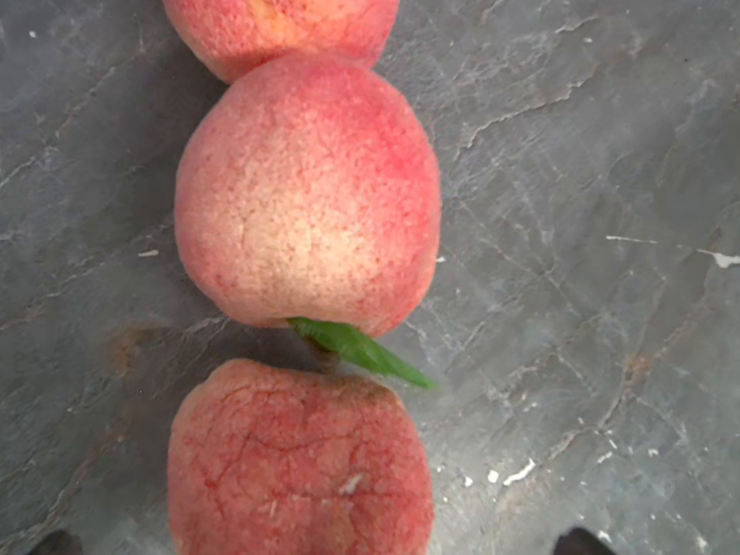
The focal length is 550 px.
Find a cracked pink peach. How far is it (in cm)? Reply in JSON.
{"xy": [299, 481], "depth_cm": 12.1}
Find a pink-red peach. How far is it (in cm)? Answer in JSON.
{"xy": [305, 201], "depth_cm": 10.7}
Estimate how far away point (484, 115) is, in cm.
20.4
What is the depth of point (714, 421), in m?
0.210
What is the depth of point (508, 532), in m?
0.182
